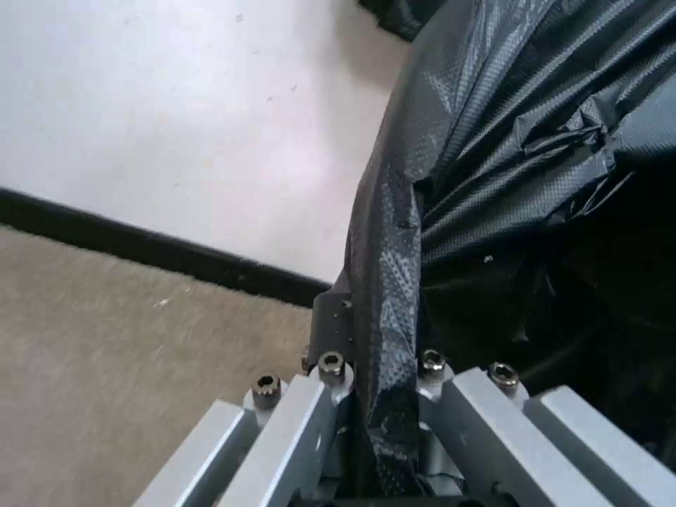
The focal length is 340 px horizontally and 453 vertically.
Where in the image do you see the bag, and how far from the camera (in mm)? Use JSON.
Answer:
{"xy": [493, 176], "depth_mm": 148}

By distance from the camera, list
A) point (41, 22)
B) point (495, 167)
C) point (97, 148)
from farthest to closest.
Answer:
point (97, 148), point (41, 22), point (495, 167)

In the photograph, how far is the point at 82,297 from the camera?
487mm

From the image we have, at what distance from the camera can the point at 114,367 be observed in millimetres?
456

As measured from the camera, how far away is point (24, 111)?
1.354 feet

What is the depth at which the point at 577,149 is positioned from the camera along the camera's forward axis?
0.487ft

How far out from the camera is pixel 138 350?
0.480 m

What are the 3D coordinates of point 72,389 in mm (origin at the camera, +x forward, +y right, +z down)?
(422, -330, 124)

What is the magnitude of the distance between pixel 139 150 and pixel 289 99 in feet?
0.685

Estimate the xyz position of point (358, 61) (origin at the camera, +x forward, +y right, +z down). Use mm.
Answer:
(425, 27, -182)

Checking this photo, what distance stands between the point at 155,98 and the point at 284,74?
0.532ft

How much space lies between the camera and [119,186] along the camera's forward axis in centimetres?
48.1

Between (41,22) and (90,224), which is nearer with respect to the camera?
(41,22)

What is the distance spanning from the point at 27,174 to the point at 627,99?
2.051 ft

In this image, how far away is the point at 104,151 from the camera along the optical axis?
45.1 centimetres

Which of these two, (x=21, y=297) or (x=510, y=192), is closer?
(x=510, y=192)

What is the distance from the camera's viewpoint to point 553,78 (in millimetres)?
139

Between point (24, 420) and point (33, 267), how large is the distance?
177 mm
